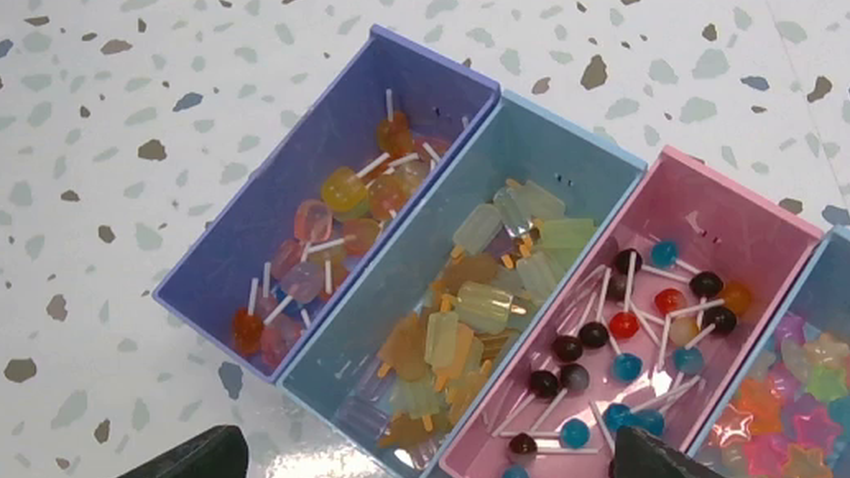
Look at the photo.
Q1. Tell me how far the end effector's fingertips are from the candies seen at 472,311. Report lengths in inches.
A1. The separation between the fingertips and the candies seen at 472,311 measures 6.9 inches.

